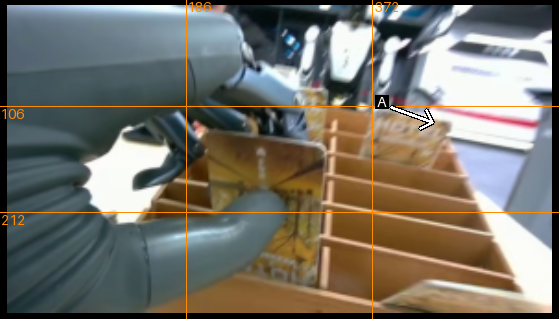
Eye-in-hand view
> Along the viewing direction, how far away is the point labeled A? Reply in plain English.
179 mm.
